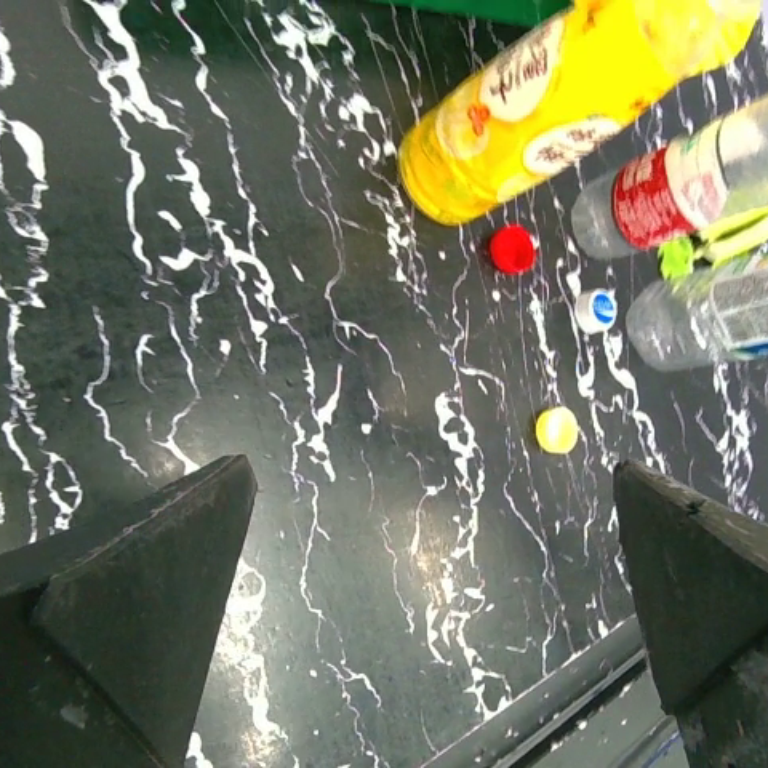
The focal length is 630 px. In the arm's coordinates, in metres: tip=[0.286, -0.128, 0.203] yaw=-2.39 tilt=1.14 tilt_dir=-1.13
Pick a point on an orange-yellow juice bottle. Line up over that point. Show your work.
Orange-yellow juice bottle: at (602, 60)
Spot straight below the gripper: (210, 485)
Error right in the picture ≈ 0.111 m
Error up in the picture ≈ 0.184 m
Picture right, in the arm's axes = (cos(yaw), sin(yaw)) = (cos(-2.39), sin(-2.39)) = (-0.731, -0.683)
Picture up, in the arm's axes = (-sin(yaw), cos(yaw)) = (0.683, -0.731)
Move = error right × picture right + error up × picture up = 0.111 × (-0.731, -0.683) + 0.184 × (0.683, -0.731) = (0.045, -0.210) m
Target = tip + move = (0.286, -0.128) + (0.045, -0.210) = (0.331, -0.338) m
Distance to move = √(0.045² + (-0.210)²) = 0.215 m
Lined up to begin with (within 0.02 m)? 0.215 ≥ 0.02, so no
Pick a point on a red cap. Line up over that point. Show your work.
Red cap: at (514, 255)
Spot straight below the gripper: (210, 485)
Error right in the picture ≈ 0.190 m
Error up in the picture ≈ 0.164 m
Picture right, in the arm's axes = (cos(yaw), sin(yaw)) = (cos(-2.39), sin(-2.39)) = (-0.731, -0.683)
Picture up, in the arm's axes = (-sin(yaw), cos(yaw)) = (0.683, -0.731)
Move = error right × picture right + error up × picture up = 0.190 × (-0.731, -0.683) + 0.164 × (0.683, -0.731) = (-0.027, -0.250) m
Target = tip + move = (0.286, -0.128) + (-0.027, -0.250) = (0.259, -0.378) m
Distance to move = √((-0.027)² + (-0.250)²) = 0.251 m
Lined up to begin with (within 0.02 m)? 0.251 ≥ 0.02, so no
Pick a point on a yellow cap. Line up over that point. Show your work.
Yellow cap: at (556, 424)
Spot straight below the gripper: (210, 485)
Error right in the picture ≈ 0.225 m
Error up in the picture ≈ 0.048 m
Picture right, in the arm's axes = (cos(yaw), sin(yaw)) = (cos(-2.39), sin(-2.39)) = (-0.731, -0.683)
Picture up, in the arm's axes = (-sin(yaw), cos(yaw)) = (0.683, -0.731)
Move = error right × picture right + error up × picture up = 0.225 × (-0.731, -0.683) + 0.048 × (0.683, -0.731) = (-0.132, -0.189) m
Target = tip + move = (0.286, -0.128) + (-0.132, -0.189) = (0.154, -0.317) m
Distance to move = √((-0.132)² + (-0.189)²) = 0.231 m
Lined up to begin with (within 0.02 m)? 0.231 ≥ 0.02, so no
